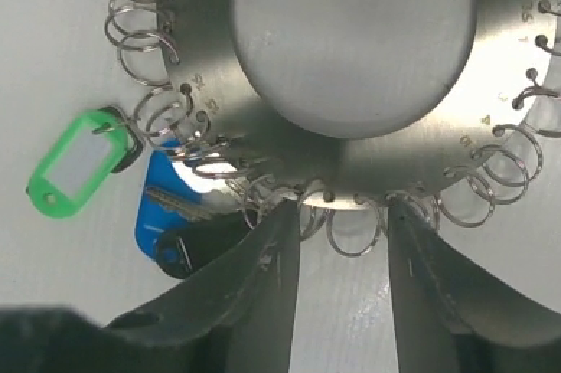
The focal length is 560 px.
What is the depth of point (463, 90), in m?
0.203
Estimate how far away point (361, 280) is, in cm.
21.8
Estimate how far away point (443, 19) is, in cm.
20.0
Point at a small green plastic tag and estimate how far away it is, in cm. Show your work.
Pixel: (75, 164)
Edge pixels: (56, 142), (103, 182)
Span in pixels = √((103 − 56)² + (182 − 142)²) = 62 px
Actual span ≈ 2.3 cm
Depth = focal length × actual span ÷ span in pixels = 560 × 2.3 ÷ 62 = 20.8 cm
